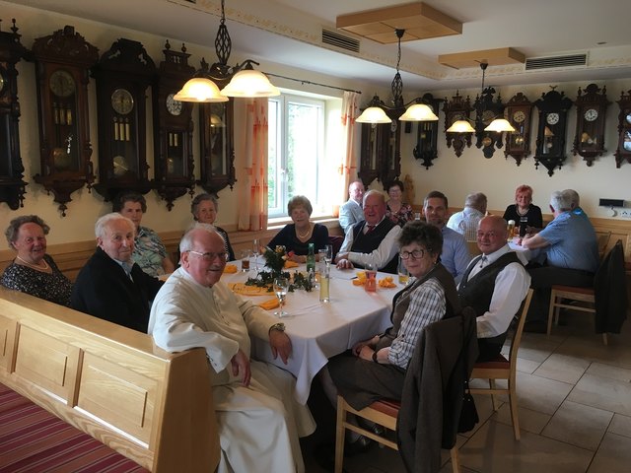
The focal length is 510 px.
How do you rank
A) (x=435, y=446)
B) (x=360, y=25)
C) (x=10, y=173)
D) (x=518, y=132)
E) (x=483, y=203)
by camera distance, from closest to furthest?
1. (x=435, y=446)
2. (x=10, y=173)
3. (x=360, y=25)
4. (x=483, y=203)
5. (x=518, y=132)

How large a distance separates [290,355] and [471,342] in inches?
30.9

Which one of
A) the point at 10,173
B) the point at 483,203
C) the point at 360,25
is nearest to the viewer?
the point at 10,173

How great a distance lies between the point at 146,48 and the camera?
4039 millimetres

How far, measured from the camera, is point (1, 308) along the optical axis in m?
2.42

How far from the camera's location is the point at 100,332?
77.0 inches

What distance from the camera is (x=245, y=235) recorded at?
4.98 metres

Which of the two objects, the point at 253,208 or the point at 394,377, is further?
the point at 253,208

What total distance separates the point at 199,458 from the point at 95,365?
1.78 ft

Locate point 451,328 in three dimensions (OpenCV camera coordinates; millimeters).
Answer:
(527, 358, 1992)

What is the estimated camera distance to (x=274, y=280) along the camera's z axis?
298 cm

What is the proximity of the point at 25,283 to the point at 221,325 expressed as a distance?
1166 mm

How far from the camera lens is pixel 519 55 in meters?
5.23

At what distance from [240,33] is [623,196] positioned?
15.3 ft

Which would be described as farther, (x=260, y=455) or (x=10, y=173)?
(x=10, y=173)

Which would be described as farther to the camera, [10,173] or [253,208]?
[253,208]

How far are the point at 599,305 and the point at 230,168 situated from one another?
3397mm

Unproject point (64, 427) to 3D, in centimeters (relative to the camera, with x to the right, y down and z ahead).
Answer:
(-99, 75, 201)

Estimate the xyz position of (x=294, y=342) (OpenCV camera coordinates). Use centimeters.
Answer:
(-9, 47, 227)

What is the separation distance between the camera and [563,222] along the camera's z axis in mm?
4578

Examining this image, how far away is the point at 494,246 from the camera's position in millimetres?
2795

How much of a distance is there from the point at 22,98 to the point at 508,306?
10.7 feet

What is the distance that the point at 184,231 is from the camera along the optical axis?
4469mm
